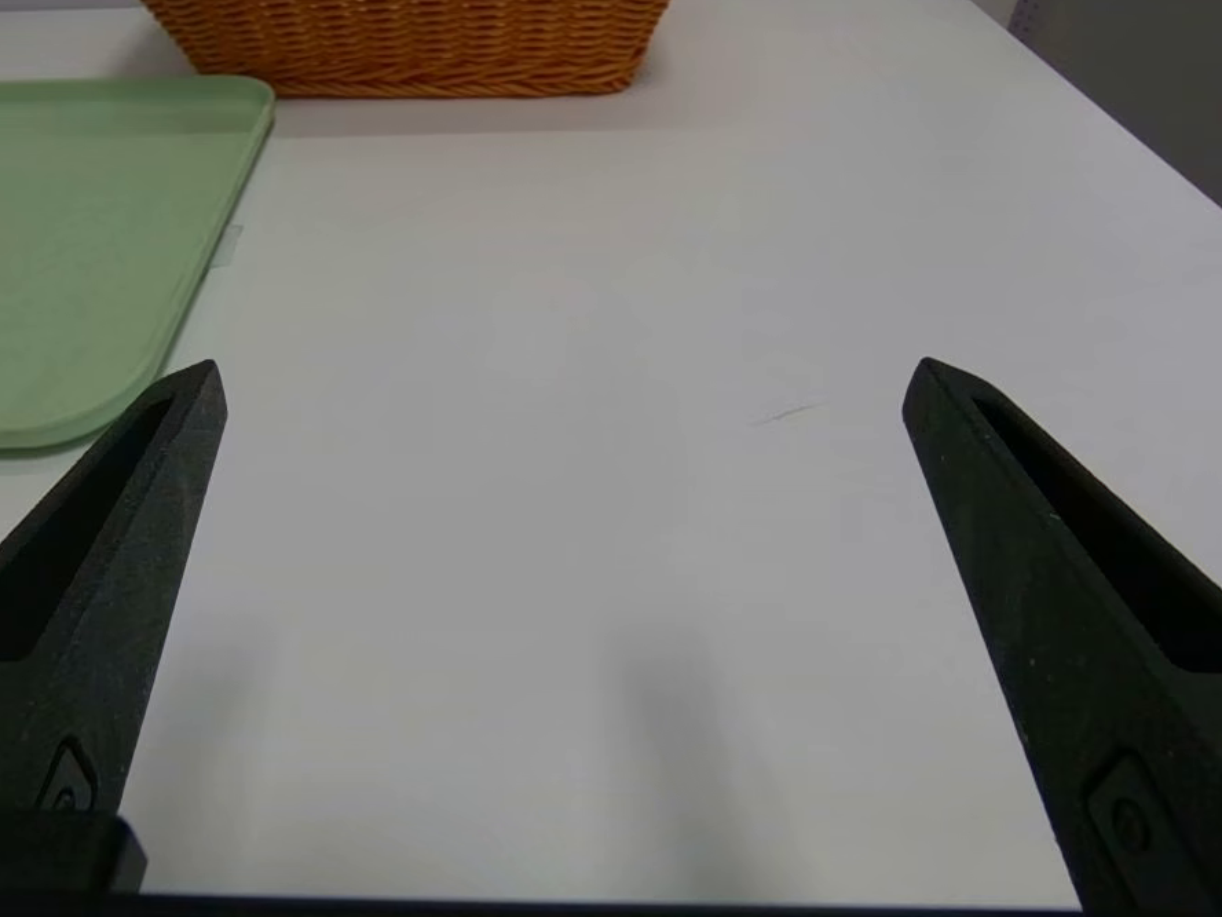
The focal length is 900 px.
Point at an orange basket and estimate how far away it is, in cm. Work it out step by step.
Pixel: (333, 10)
Edge pixels: (152, 11), (662, 11)
Apparent size = 662 - 152 = 510 px
Actual size ~ 23.7 cm
Distance = focal length * actual size / apparent size = 900 * 23.7 / 510 = 41.8 cm
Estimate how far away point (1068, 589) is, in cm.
8.2
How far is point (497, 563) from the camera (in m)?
0.229
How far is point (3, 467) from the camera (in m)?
0.260
